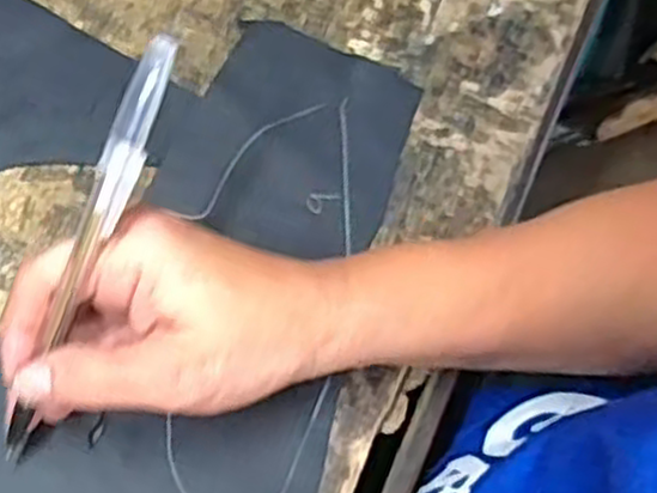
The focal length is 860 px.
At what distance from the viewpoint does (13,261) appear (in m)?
0.34

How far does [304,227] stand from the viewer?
0.38 metres

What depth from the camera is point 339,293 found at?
0.963 ft

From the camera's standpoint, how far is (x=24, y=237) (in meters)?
0.35

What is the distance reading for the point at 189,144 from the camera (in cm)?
37.7

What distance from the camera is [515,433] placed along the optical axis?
1.223 ft

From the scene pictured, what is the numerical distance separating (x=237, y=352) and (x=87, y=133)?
0.499 ft

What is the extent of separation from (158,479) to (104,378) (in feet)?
0.24

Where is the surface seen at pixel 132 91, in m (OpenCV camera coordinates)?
(-0.055, -0.043, 0.238)

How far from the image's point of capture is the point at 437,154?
1.333ft

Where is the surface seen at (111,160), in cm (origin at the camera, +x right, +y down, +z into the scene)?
(-6.2, -2.5, 24.2)

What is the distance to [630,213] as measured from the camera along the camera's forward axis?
0.34 m

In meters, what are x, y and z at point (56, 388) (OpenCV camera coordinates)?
(-0.086, 0.045, 0.261)

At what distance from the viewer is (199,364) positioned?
0.876ft

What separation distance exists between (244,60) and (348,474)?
0.632ft
